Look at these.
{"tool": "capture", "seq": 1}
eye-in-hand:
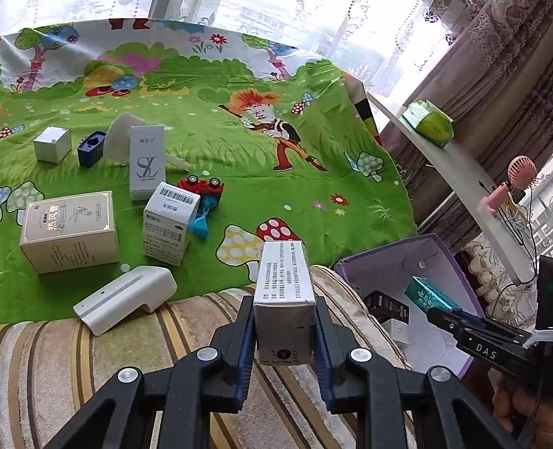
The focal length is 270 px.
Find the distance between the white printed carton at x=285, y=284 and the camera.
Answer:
Around 111mm
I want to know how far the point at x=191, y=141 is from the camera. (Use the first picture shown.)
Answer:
Around 387mm
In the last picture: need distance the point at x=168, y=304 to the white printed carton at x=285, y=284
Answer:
Around 134mm
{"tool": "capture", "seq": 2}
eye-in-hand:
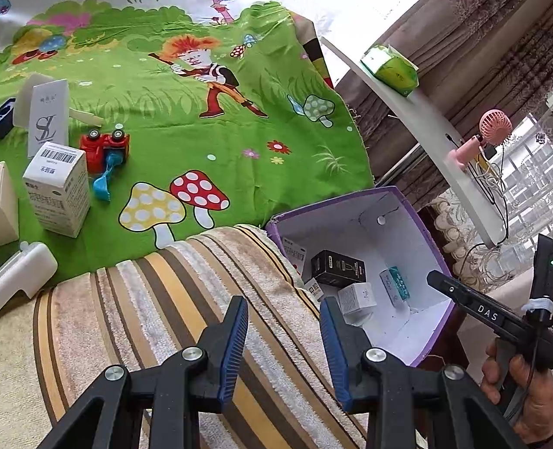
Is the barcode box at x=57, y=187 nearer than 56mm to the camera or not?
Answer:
No
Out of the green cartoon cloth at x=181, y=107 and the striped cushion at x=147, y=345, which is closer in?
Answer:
The striped cushion
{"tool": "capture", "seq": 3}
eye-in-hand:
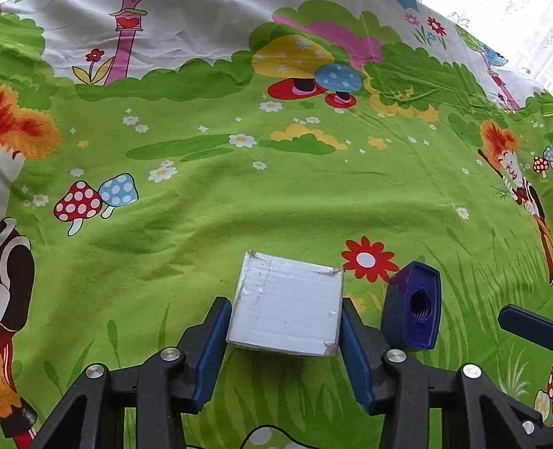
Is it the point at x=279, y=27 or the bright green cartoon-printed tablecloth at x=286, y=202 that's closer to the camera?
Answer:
The bright green cartoon-printed tablecloth at x=286, y=202
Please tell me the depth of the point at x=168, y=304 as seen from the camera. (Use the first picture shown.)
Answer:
Around 199mm
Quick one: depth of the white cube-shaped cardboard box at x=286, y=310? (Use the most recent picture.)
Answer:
Around 102mm
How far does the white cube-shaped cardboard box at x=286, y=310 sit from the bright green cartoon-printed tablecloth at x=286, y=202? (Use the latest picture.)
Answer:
Around 87mm
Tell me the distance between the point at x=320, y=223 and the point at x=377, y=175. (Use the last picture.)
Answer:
Around 76mm
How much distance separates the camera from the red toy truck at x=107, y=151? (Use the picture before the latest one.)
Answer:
Around 215mm
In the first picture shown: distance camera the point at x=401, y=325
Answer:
Around 394mm
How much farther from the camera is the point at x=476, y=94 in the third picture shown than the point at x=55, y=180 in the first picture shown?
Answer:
53mm
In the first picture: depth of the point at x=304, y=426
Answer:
Around 118mm
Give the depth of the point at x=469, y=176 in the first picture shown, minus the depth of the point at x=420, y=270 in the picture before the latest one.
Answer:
188mm
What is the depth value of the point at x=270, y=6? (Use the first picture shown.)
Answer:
Around 545mm
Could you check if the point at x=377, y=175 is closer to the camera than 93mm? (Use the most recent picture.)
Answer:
No
